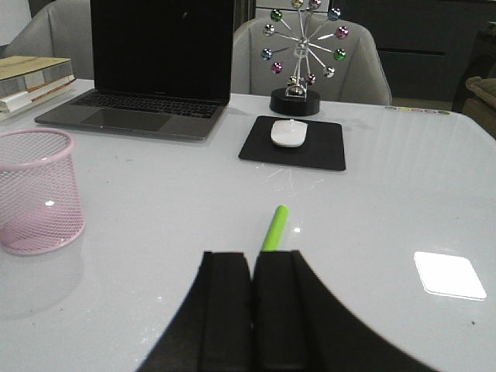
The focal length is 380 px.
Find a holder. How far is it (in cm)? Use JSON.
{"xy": [36, 191], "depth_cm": 34.6}
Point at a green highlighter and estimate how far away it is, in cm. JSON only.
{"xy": [275, 226], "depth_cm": 41.3}
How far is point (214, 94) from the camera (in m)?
0.811
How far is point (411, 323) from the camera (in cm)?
32.3
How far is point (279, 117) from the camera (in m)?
0.756
